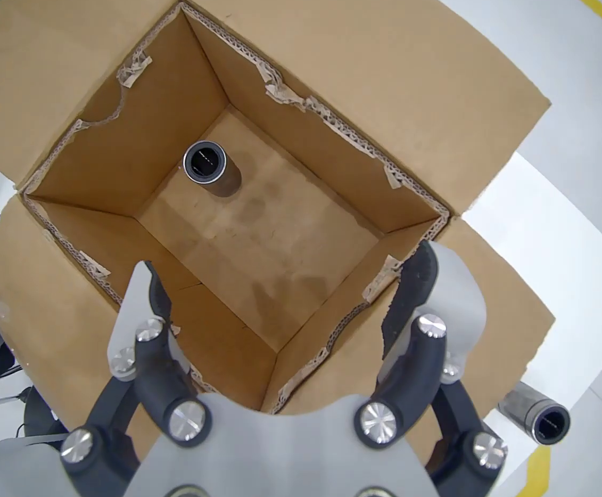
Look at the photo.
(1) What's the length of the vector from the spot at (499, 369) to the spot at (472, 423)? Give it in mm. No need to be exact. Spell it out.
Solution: one hundred sixty millimetres
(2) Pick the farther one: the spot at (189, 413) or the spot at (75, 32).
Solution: the spot at (75, 32)
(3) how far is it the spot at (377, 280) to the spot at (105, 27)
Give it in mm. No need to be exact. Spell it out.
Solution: three hundred sixteen millimetres
